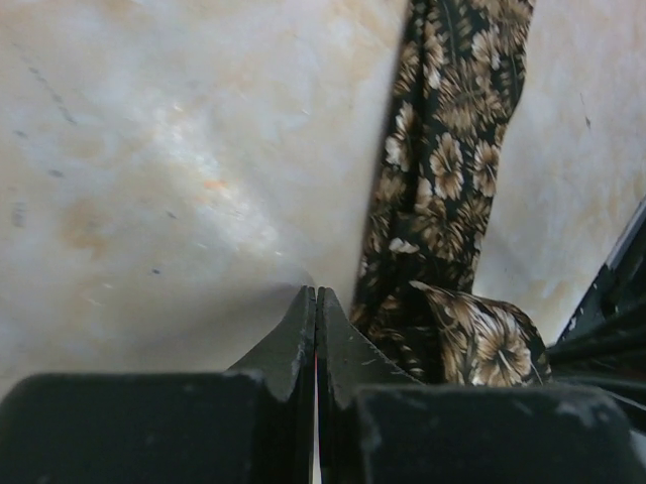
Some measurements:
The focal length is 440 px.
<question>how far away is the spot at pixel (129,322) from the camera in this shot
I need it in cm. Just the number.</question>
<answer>12.2</answer>
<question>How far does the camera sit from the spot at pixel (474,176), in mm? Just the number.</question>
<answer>186</answer>
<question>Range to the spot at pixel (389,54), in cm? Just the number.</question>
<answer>16.5</answer>
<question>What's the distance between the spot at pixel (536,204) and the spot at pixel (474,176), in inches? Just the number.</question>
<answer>2.5</answer>
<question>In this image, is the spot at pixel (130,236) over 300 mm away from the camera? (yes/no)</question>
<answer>no</answer>
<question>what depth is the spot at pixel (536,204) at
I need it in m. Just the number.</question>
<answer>0.229</answer>
